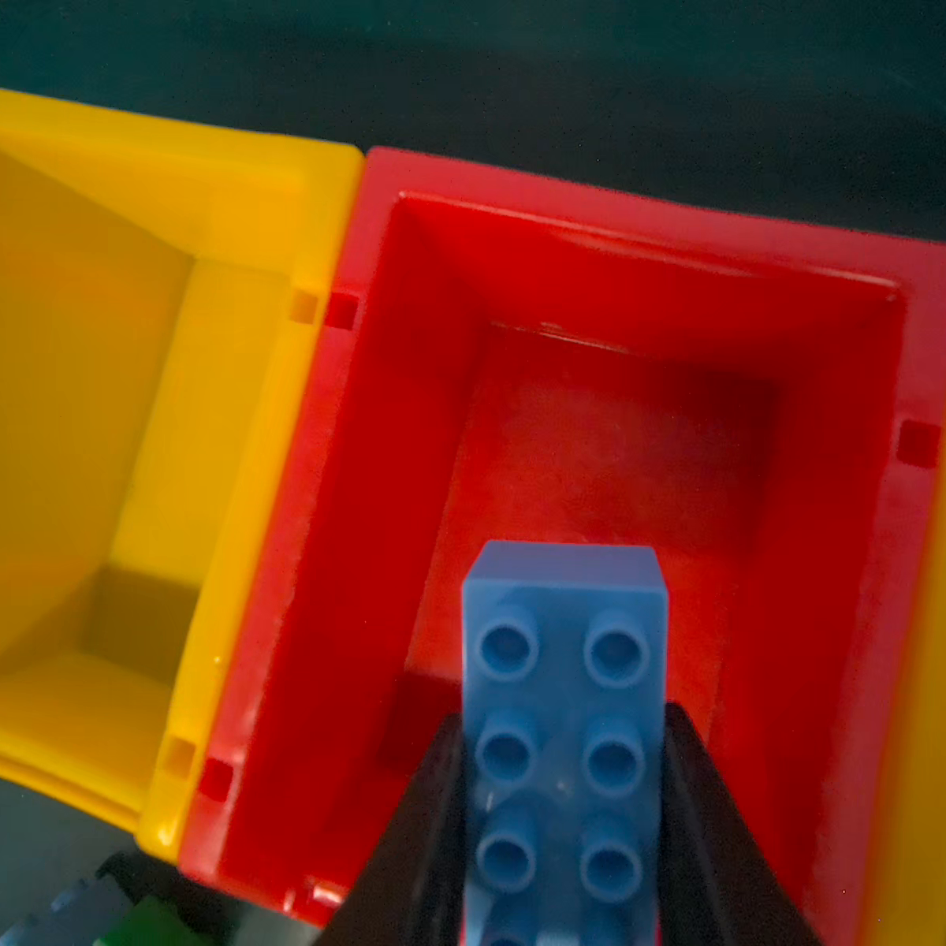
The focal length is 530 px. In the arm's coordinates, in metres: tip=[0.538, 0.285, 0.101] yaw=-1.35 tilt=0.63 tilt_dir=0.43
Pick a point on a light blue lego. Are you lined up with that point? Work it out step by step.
Light blue lego: pixel (565, 608)
Spot straight below the gripper: (531, 746)
Offset right in the picture ~ 0.008 m
Offset up in the picture ~ 0.026 m
Picture right, in the arm's axes = (cos(yaw), sin(yaw)) = (cos(-1.35), sin(-1.35)) = (0.219, -0.976)
Picture up, in the arm's axes = (-sin(yaw), cos(yaw)) = (0.976, 0.219)
Move = offset right * picture right + offset up * picture up = 0.008 * (0.219, -0.976) + 0.026 * (0.976, 0.219) = (0.027, -0.002) m
Target = tip + move = (0.538, 0.285) + (0.027, -0.002) = (0.565, 0.283) m
Distance to move = sqrt(0.027**2 + (-0.002)**2) = 0.027 m
Lined up (within 0.02 m)? 0.027 >= 0.02, so no
